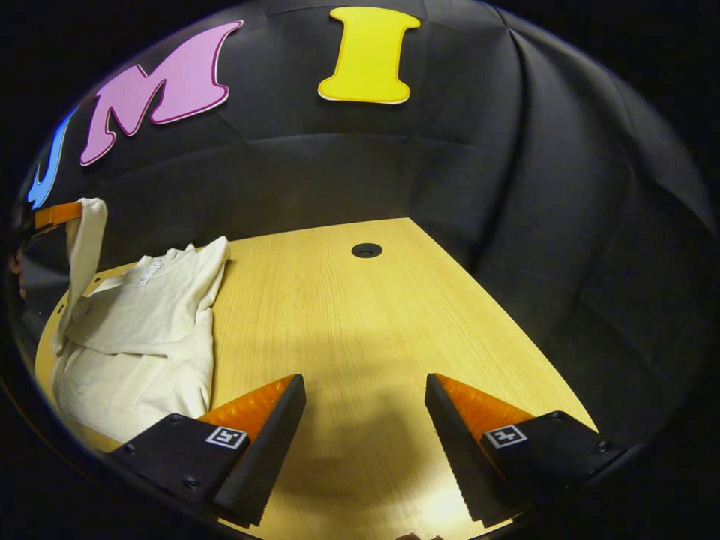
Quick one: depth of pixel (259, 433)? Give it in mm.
72
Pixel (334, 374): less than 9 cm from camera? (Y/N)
N
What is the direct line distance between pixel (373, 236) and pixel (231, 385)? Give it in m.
0.389
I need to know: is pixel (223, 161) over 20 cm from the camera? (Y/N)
Y
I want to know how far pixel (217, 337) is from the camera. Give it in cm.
25.1
